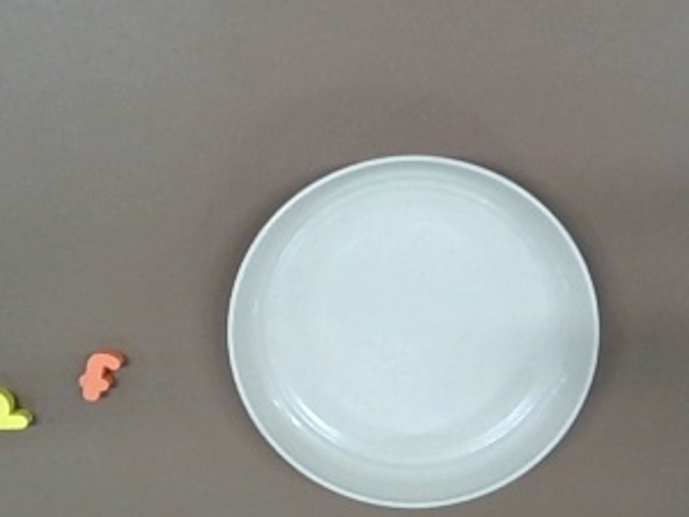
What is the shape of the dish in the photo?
The dish is round.
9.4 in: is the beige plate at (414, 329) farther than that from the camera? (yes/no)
Yes
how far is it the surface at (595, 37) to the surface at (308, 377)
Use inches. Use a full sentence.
Taking depth into account, the surface at (595, 37) and the surface at (308, 377) are 9.5 in apart.
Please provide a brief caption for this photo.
Tabletop scene with tableware and colorful pieces
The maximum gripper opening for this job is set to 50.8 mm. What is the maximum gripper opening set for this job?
The maximum gripper opening is set to 50.8 mm.
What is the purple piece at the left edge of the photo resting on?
The piece at the left edge is yellow rather than purple, and it is resting on a brownish-grey surface.
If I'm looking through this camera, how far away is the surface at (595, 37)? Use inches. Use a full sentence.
The surface at (595, 37) is at a depth of 17.8 in.
